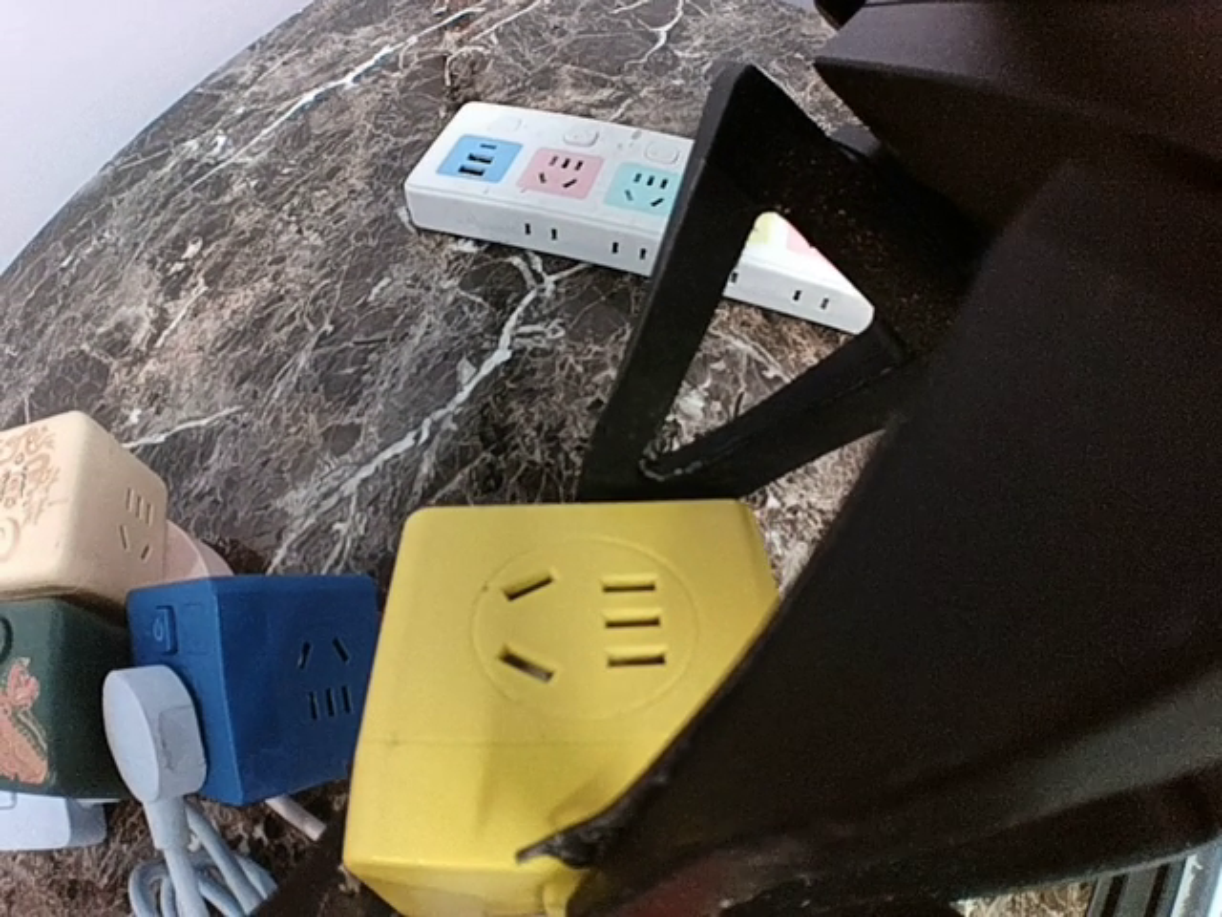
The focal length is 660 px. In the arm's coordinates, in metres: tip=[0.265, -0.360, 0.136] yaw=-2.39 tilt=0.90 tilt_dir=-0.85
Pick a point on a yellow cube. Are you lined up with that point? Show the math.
Yellow cube: pixel (558, 639)
Going straight down, the gripper lands at: (610, 808)
Offset right in the picture ≈ -0.007 m
Offset up in the picture ≈ 0.023 m
Picture right, in the arm's axes = (cos(yaw), sin(yaw)) = (cos(-2.39), sin(-2.39)) = (-0.731, -0.683)
Picture up, in the arm's axes = (-sin(yaw), cos(yaw)) = (0.683, -0.731)
Move = offset right · picture right + offset up · picture up = -0.007 · (-0.731, -0.683) + 0.023 · (0.683, -0.731) = (0.021, -0.012) m
Target = tip + move = (0.265, -0.360) + (0.021, -0.012) = (0.286, -0.372) m
Length of the move = √(0.021² + (-0.012)²) = 0.024 m
Lined up (within 0.02 m)? 0.024 ≥ 0.02, so no
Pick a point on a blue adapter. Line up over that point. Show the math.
Blue adapter: pixel (270, 654)
Going straight down, the gripper lands at: (610, 808)
Offset right in the picture ≈ -0.084 m
Offset up in the picture ≈ 0.030 m
Picture right, in the arm's axes = (cos(yaw), sin(yaw)) = (cos(-2.39), sin(-2.39)) = (-0.731, -0.683)
Picture up, in the arm's axes = (-sin(yaw), cos(yaw)) = (0.683, -0.731)
Move = offset right · picture right + offset up · picture up = -0.084 · (-0.731, -0.683) + 0.030 · (0.683, -0.731) = (0.082, 0.035) m
Target = tip + move = (0.265, -0.360) + (0.082, 0.035) = (0.347, -0.325) m
Length of the move = √(0.082² + 0.035²) = 0.089 m
Lined up to begin with (within 0.02 m)? 0.089 ≥ 0.02, so no
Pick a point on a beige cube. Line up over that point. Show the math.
Beige cube: pixel (83, 505)
Going straight down, the gripper lands at: (610, 808)
Offset right in the picture ≈ -0.158 m
Offset up in the picture ≈ 0.068 m
Picture right, in the arm's axes = (cos(yaw), sin(yaw)) = (cos(-2.39), sin(-2.39)) = (-0.731, -0.683)
Picture up, in the arm's axes = (-sin(yaw), cos(yaw)) = (0.683, -0.731)
Move = offset right · picture right + offset up · picture up = -0.158 · (-0.731, -0.683) + 0.068 · (0.683, -0.731) = (0.162, 0.058) m
Target = tip + move = (0.265, -0.360) + (0.162, 0.058) = (0.427, -0.302) m
Length of the move = √(0.162² + 0.058²) = 0.172 m
Lined up to begin with (within 0.02 m)? 0.172 ≥ 0.02, so no
